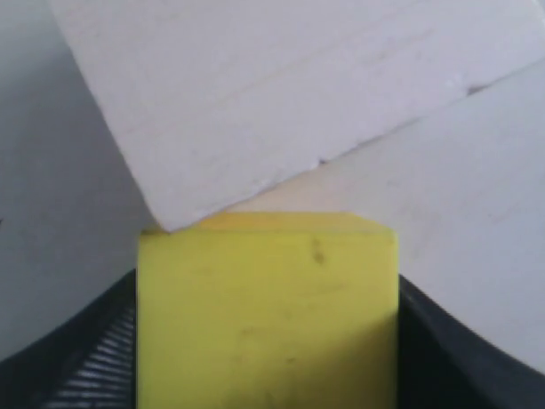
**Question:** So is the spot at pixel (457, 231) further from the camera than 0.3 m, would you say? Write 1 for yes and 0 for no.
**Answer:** 0

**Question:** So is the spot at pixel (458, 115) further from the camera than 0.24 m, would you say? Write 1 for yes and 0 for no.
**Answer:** 0

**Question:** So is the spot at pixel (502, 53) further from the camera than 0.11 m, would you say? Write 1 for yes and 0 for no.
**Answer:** 0

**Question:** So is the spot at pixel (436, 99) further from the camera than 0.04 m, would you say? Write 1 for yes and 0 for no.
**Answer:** 1

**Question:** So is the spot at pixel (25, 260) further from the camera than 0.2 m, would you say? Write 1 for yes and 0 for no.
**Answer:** 0

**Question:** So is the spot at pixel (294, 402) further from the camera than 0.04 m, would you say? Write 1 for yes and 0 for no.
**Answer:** 1

